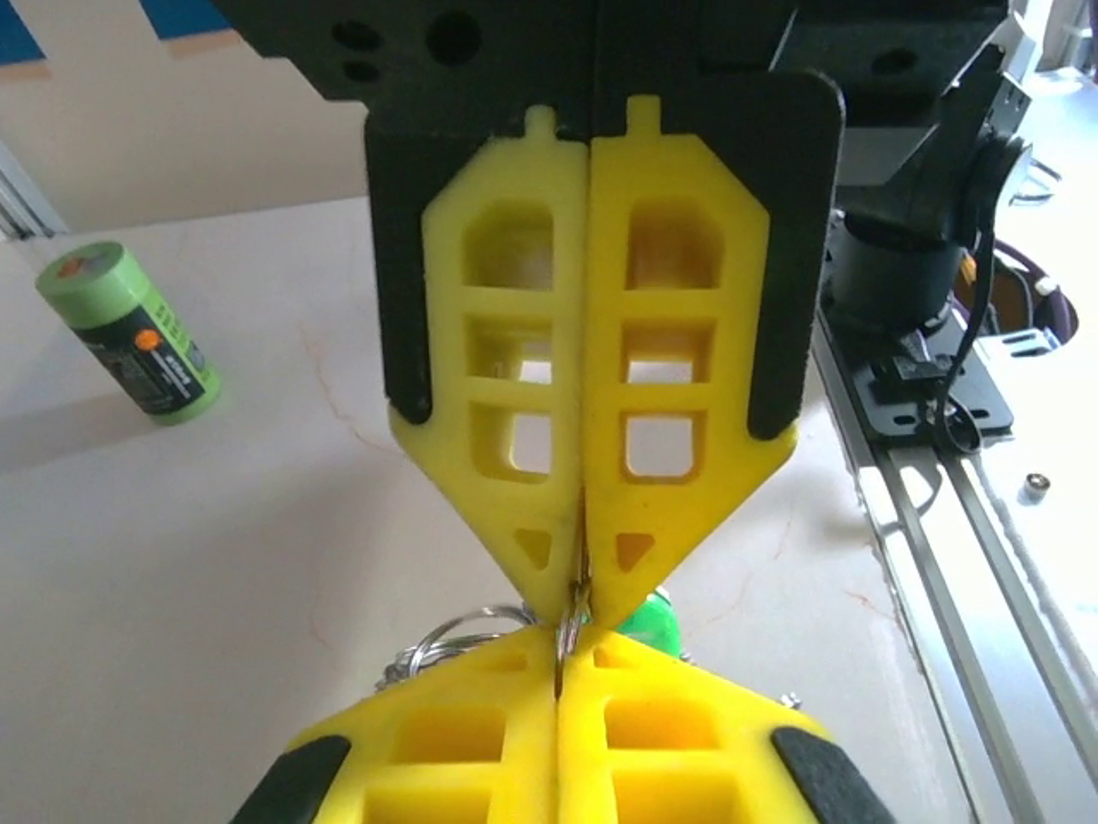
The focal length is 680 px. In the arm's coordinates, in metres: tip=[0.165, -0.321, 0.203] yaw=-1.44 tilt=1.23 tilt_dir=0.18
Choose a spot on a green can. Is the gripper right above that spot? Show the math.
Green can: at (96, 287)
Going straight down, the gripper lands at: (561, 662)
Error right in the picture ≈ -0.260 m
Error up in the picture ≈ 0.259 m
Picture right, in the arm's axes = (cos(yaw), sin(yaw)) = (cos(-1.44), sin(-1.44)) = (0.130, -0.991)
Picture up, in the arm's axes = (-sin(yaw), cos(yaw)) = (0.991, 0.130)
Move = error right * picture right + error up * picture up = -0.260 * (0.130, -0.991) + 0.259 * (0.991, 0.130) = (0.223, 0.291) m
New position = tip + move = (0.165, -0.321) + (0.223, 0.291) = (0.388, -0.030) m
Distance to move = sqrt(0.223^2 + 0.291^2) = 0.367 m
Lined up (within 0.02 m)? 0.367 >= 0.02, so no
